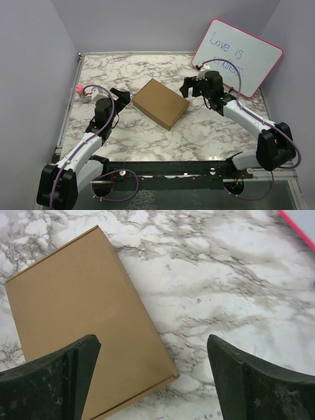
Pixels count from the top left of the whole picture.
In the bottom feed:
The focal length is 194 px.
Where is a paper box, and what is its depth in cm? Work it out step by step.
Location: (80, 309)
Endpoints: (26, 361), (141, 300)
Size in pixels = √((141 − 26)² + (361 − 300)²) = 130 px
Real size ≈ 18.6 cm
Distance from the camera = focal length × real size ÷ size in pixels = 194 × 18.6 ÷ 130 = 27.8 cm
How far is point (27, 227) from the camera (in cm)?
41.7
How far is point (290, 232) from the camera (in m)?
0.306
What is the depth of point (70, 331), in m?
0.269
